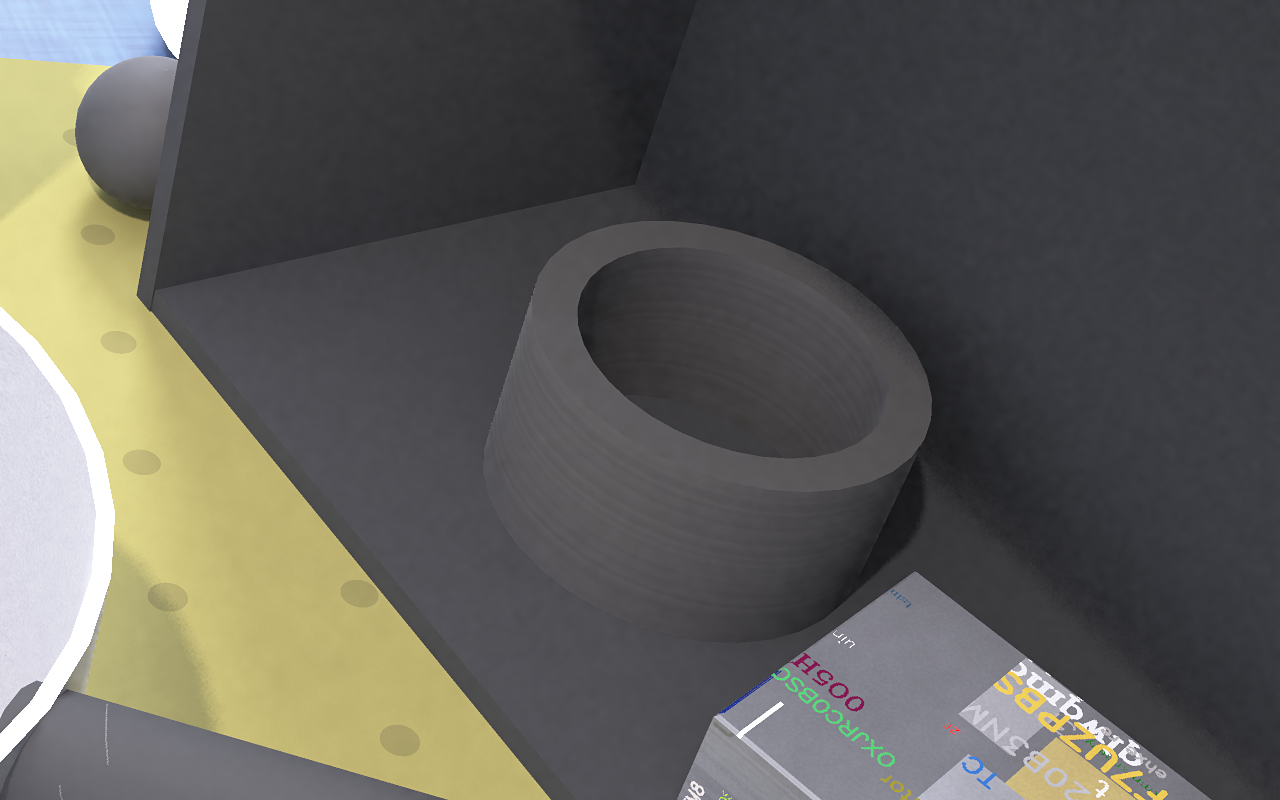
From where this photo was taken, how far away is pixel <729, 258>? roughly 0.549 m
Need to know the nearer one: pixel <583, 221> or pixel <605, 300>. pixel <605, 300>
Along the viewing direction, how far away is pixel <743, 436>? roughly 0.573 m
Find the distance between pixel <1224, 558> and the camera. roughly 0.520 m
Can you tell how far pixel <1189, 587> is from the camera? roughly 0.530 m
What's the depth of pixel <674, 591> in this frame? roughly 0.501 m
